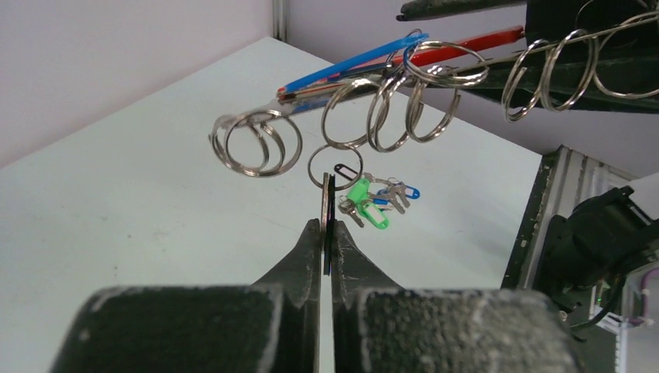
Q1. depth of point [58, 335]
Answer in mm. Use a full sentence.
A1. Relative to the camera, point [58, 335] sits at a depth of 360 mm.

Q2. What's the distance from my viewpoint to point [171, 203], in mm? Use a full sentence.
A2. The distance from the camera to point [171, 203] is 488 mm.

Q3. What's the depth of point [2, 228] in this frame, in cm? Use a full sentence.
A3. The estimated depth of point [2, 228] from the camera is 43.3 cm.

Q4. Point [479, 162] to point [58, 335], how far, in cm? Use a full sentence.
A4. Point [58, 335] lies at a distance from point [479, 162] of about 66.7 cm.

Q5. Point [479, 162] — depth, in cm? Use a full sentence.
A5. Point [479, 162] appears at a camera distance of 62.8 cm.

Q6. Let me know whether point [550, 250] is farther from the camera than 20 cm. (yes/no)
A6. yes

